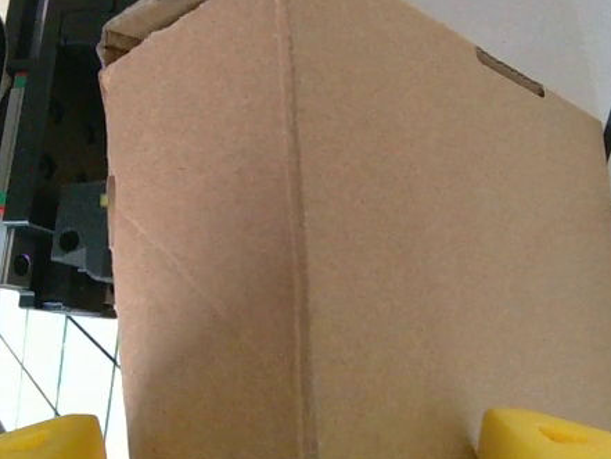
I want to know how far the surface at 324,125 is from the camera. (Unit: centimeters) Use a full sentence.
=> From the viewpoint of this photo, the surface at 324,125 is 8.0 cm away.
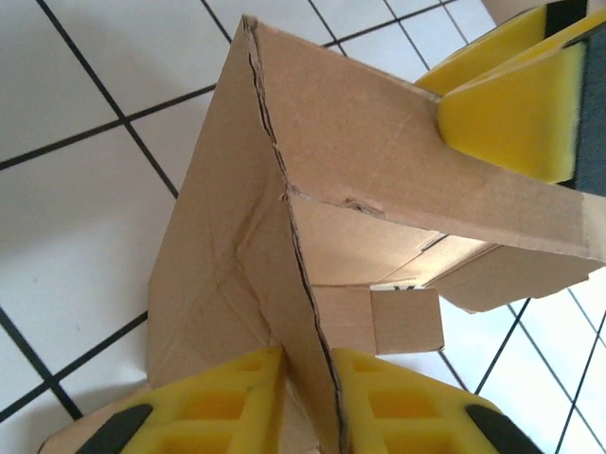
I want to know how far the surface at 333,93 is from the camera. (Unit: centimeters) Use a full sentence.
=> From the viewpoint of this photo, the surface at 333,93 is 9.4 cm away.
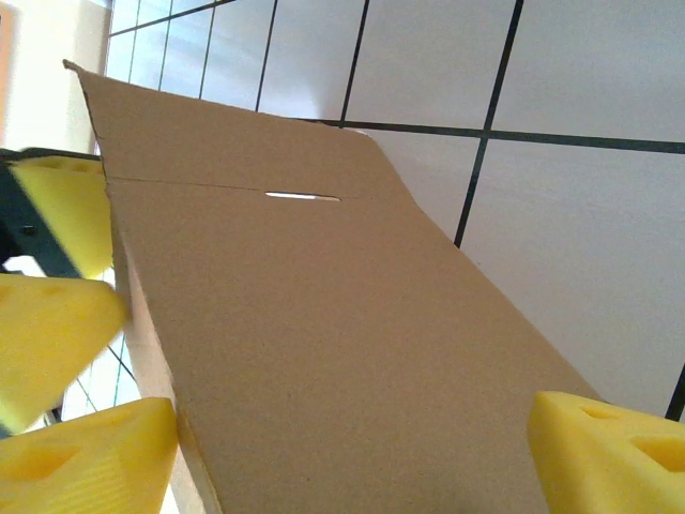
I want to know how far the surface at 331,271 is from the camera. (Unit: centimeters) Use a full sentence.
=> From the viewpoint of this photo, the surface at 331,271 is 14.4 cm away.
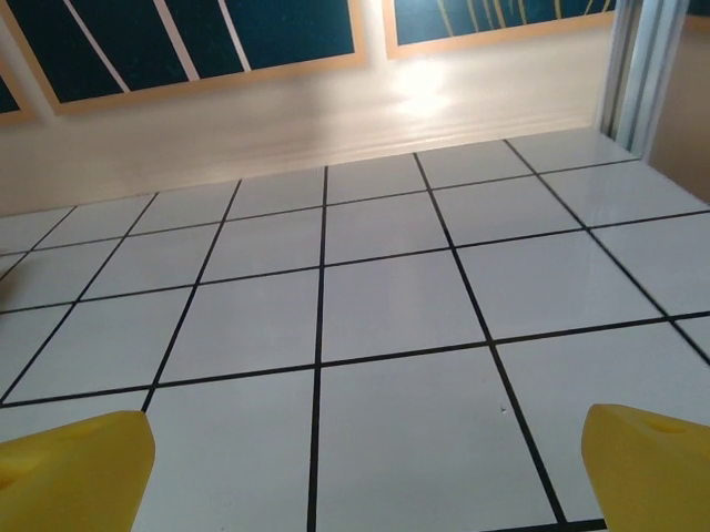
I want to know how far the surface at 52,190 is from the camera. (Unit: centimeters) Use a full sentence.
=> From the viewpoint of this photo, the surface at 52,190 is 50.2 cm away.
